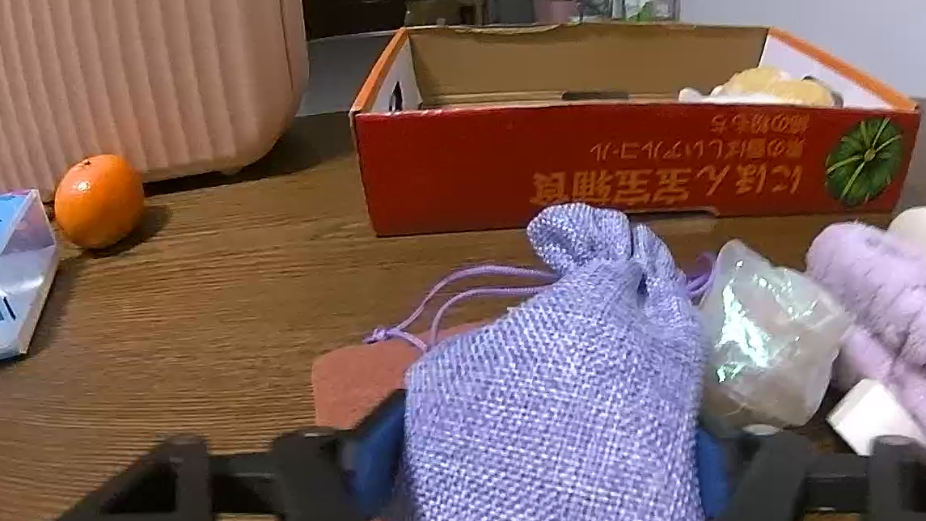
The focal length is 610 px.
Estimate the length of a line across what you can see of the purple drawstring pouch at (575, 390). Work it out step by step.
Real size ≈ 6.5 cm
Edge pixels: (408, 373), (699, 403)
Size in the image = √((699 − 408)² + (403 − 373)²) = 293 px
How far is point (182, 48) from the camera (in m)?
0.323
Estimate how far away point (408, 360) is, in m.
0.191
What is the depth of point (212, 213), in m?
0.346
